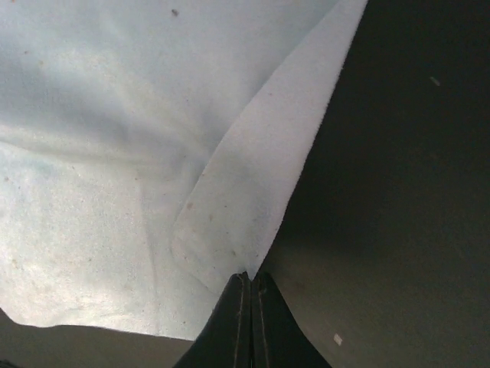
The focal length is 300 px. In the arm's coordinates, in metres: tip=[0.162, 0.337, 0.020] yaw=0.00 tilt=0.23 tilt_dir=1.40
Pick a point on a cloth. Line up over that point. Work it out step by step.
Cloth: pixel (161, 120)
Spot straight below the gripper: (249, 272)
Gap right in the image ~ -0.027 m
Gap up in the image ~ 0.052 m
Image right, in the arm's axes = (cos(yaw), sin(yaw)) = (cos(0.00), sin(0.00)) = (1.000, 0.000)
Image up, in the arm's axes = (-sin(yaw), cos(yaw)) = (0.000, 1.000)
Move = gap right * image right + gap up * image up = -0.027 * (1.000, 0.000) + 0.052 * (0.000, 1.000) = (-0.027, 0.052) m
New position = tip + move = (0.162, 0.337) + (-0.027, 0.052) = (0.135, 0.389) m
Distance to move = sqrt((-0.027)**2 + 0.052**2) = 0.059 m
Already lined up (within 0.02 m)? 0.059 >= 0.02, so no
